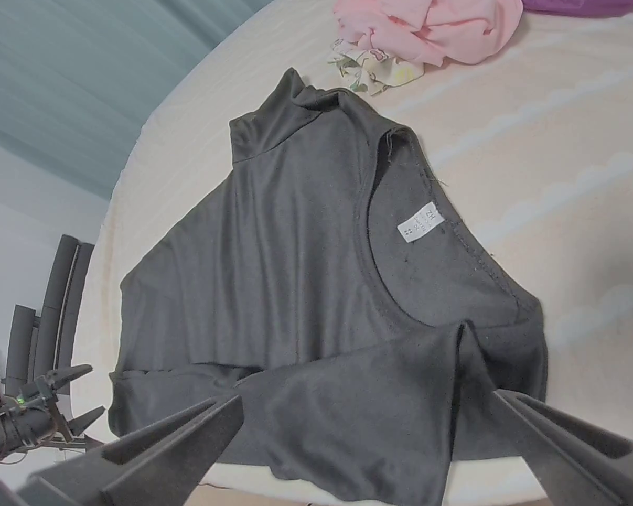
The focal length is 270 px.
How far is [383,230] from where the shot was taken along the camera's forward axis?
8.11 inches

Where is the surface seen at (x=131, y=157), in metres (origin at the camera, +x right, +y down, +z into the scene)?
(-0.889, -0.452, 1.148)

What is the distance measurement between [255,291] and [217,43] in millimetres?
1623

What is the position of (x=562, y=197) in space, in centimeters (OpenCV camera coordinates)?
(15.6, -3.8, 13.0)

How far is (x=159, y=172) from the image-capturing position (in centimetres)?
65.8

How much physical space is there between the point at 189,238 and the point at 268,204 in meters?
0.169

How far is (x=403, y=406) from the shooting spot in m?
0.139

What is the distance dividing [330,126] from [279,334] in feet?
0.725

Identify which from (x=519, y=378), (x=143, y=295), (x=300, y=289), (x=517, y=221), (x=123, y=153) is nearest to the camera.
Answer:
(x=519, y=378)

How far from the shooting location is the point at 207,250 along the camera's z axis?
0.345m

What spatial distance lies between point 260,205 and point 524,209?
25.4 cm

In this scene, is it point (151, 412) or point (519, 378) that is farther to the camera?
point (151, 412)

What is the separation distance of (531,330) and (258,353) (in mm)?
208

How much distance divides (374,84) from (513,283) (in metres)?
0.238

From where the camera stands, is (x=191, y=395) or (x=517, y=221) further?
(x=191, y=395)

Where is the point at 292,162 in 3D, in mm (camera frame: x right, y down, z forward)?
(-28, -100, 299)

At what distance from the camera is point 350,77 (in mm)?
298

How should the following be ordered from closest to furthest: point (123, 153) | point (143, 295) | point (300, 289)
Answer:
point (300, 289), point (143, 295), point (123, 153)

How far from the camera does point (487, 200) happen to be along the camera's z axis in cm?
16.2

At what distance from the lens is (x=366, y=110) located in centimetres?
22.9

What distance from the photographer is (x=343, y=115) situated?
279 millimetres

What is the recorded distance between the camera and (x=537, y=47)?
6.68 inches
